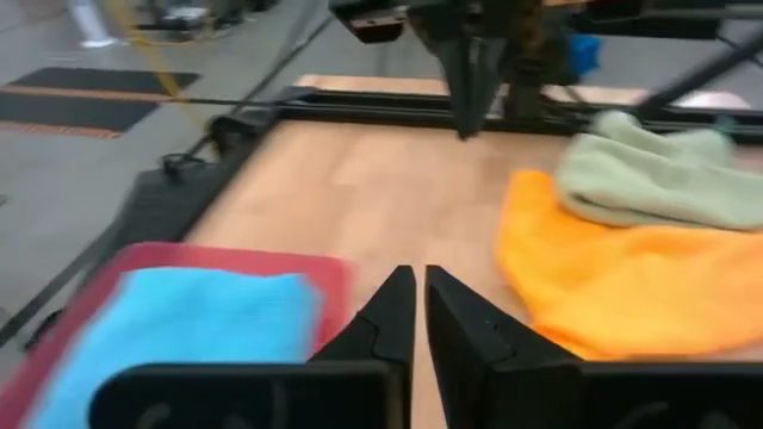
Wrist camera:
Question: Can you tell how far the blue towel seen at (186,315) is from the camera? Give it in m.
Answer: 0.210

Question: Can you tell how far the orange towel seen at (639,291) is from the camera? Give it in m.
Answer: 0.318

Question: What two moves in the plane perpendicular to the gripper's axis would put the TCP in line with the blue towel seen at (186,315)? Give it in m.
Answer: left: 0.119 / down: 0.066

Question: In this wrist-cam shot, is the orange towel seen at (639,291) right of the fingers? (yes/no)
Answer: yes

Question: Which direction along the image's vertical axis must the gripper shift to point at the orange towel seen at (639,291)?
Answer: down

